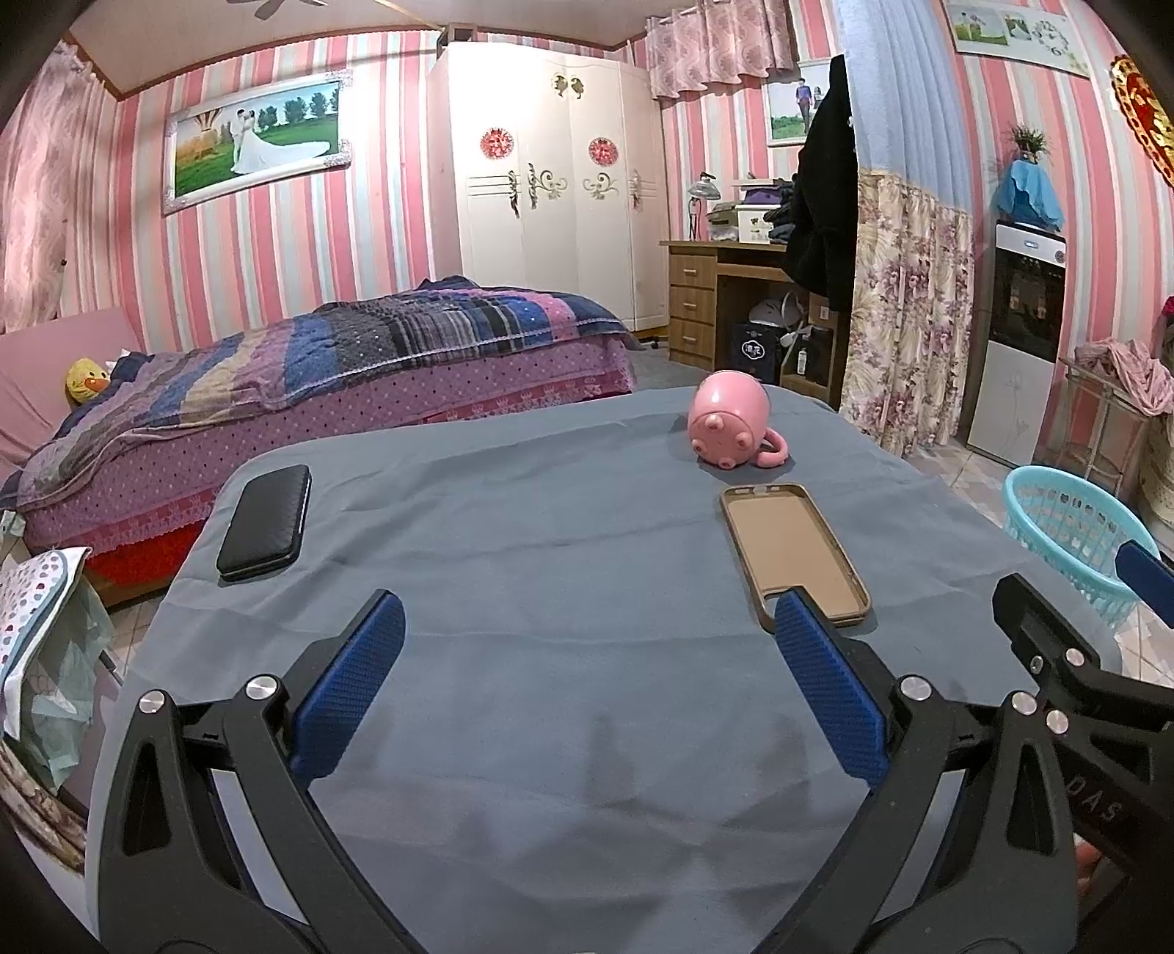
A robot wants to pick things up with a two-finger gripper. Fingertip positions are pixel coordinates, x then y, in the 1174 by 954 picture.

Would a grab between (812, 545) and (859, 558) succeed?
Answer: Yes

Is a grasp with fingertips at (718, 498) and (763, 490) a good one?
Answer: No

